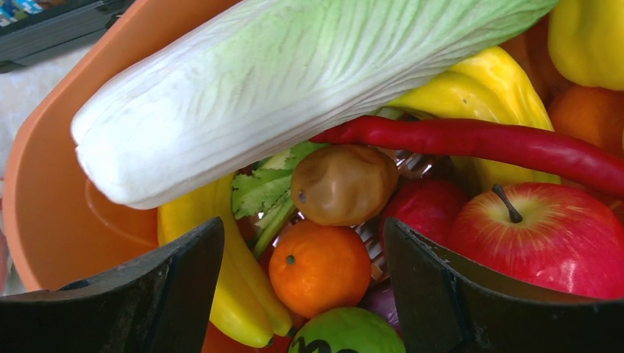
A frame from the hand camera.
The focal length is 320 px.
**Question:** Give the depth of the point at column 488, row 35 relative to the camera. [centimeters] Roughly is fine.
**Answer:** ~15 cm.

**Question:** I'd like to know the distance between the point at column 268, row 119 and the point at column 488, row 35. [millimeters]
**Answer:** ~115 mm.

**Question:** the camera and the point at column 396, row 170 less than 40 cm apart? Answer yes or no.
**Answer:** Yes.

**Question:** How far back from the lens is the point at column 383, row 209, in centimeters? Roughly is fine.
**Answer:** ~23 cm.

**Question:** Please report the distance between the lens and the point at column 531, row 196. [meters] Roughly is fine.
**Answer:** ~0.16 m.

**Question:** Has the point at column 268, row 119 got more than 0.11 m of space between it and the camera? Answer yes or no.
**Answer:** Yes.

